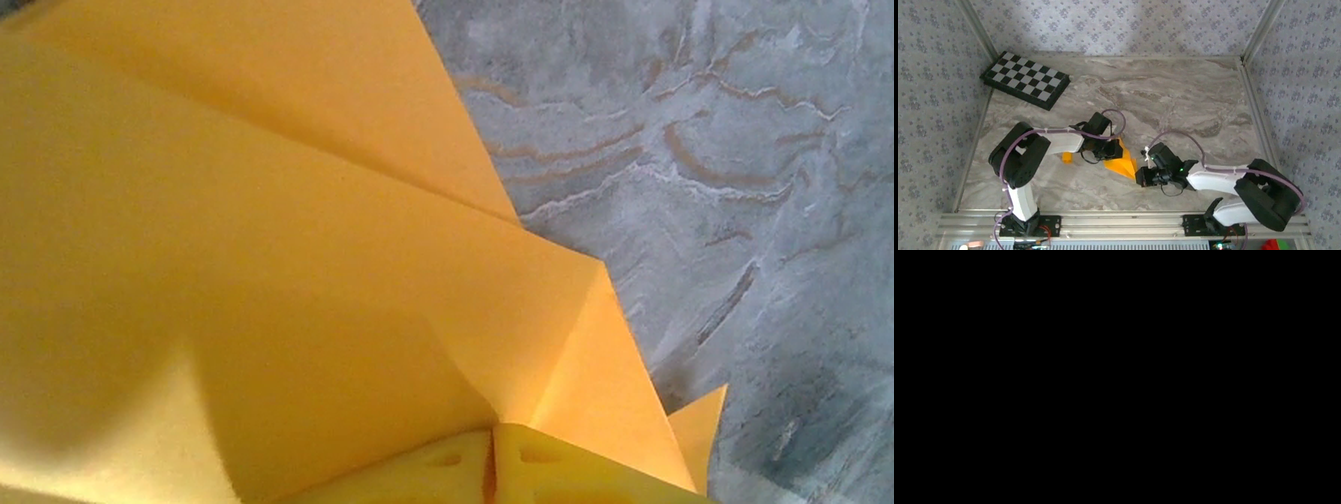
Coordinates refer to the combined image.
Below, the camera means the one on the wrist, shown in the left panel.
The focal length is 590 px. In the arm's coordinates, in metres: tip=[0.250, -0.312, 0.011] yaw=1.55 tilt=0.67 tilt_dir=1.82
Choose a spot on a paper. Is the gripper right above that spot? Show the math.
Paper: at (290, 254)
Going straight down, the gripper lands at: (482, 459)
Error right in the image ≈ -0.029 m
Error up in the image ≈ 0.040 m
Image right, in the arm's axes = (cos(yaw), sin(yaw)) = (cos(1.55), sin(1.55)) = (0.021, 1.000)
Image up, in the arm's axes = (-sin(yaw), cos(yaw)) = (-1.000, 0.021)
Move = error right × image right + error up × image up = -0.029 × (0.021, 1.000) + 0.040 × (-1.000, 0.021) = (-0.041, -0.028) m
Target = tip + move = (0.250, -0.312) + (-0.041, -0.028) = (0.209, -0.340) m
Distance to move = √((-0.041)² + (-0.028)²) = 0.050 m
Lined up (within 0.02 m)? 0.050 ≥ 0.02, so no
